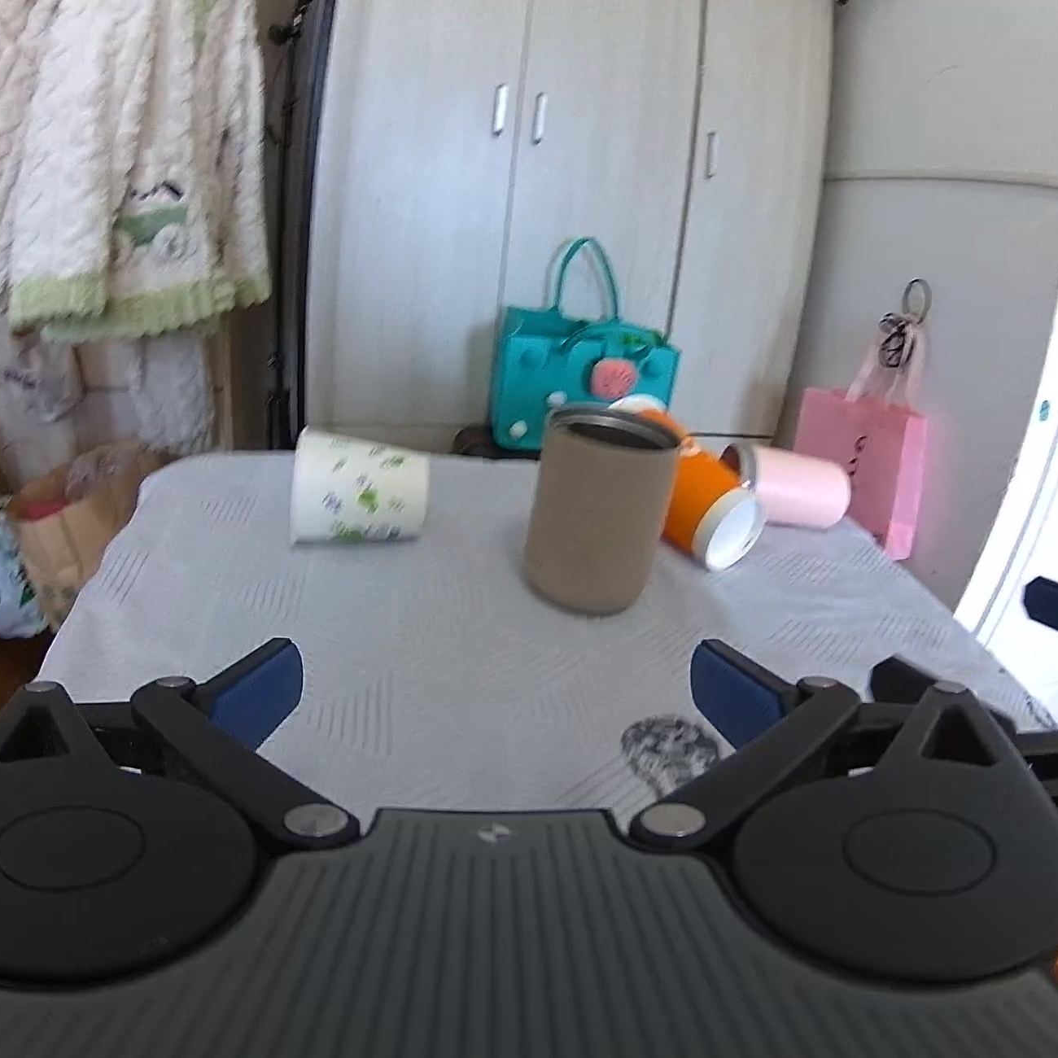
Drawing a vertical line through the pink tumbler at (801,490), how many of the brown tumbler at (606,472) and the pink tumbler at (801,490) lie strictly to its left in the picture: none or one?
one

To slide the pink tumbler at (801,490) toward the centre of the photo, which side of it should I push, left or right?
right

